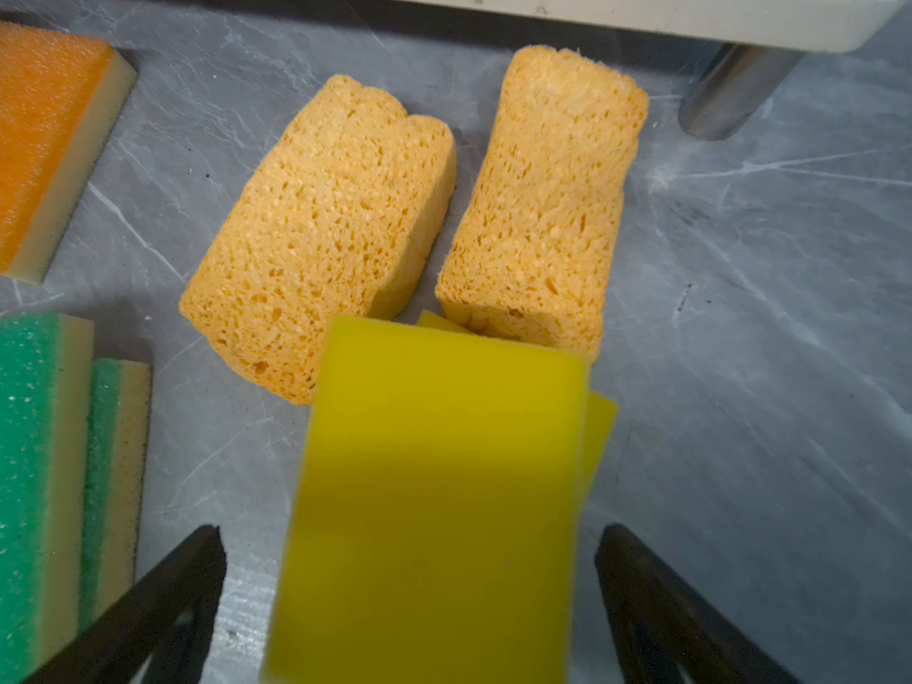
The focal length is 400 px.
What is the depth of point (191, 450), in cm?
16.2
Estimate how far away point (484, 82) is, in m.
0.191
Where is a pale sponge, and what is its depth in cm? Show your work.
Location: (525, 275)
Edge pixels: (477, 181), (620, 213)
Apparent span = √((620 − 477)² + (213 − 181)²) = 147 px
Real span ≈ 5.0 cm
Depth = focal length × real span ÷ apparent span = 400 × 5.0 ÷ 147 = 13.6 cm
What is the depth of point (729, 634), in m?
0.063
